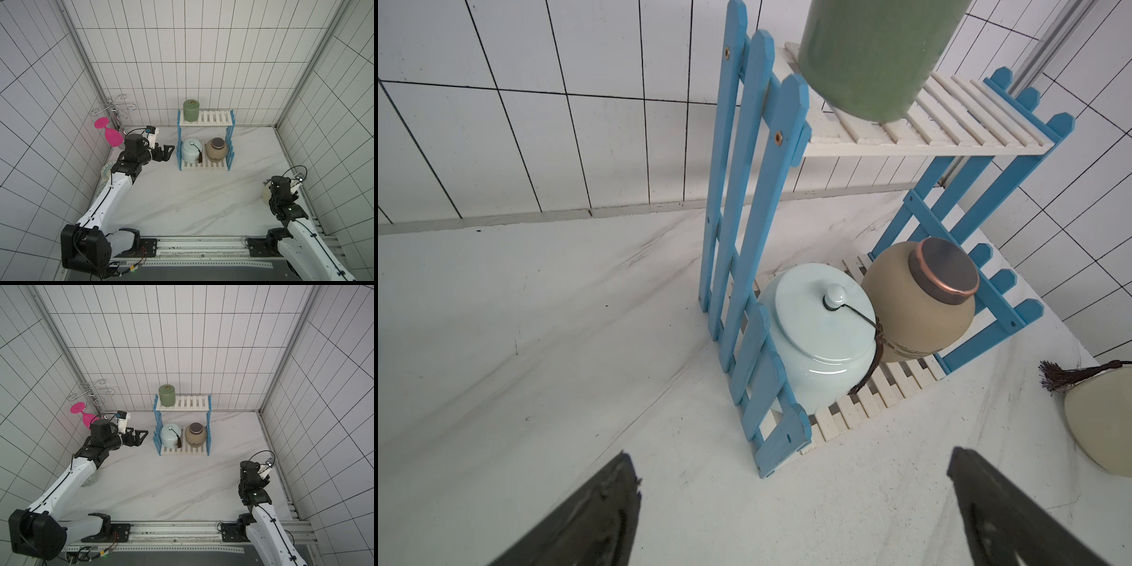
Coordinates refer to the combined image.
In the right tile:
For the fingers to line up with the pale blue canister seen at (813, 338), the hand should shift 0.023m to the right.
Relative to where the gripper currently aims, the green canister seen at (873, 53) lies 0.044m to the right and 0.113m up.
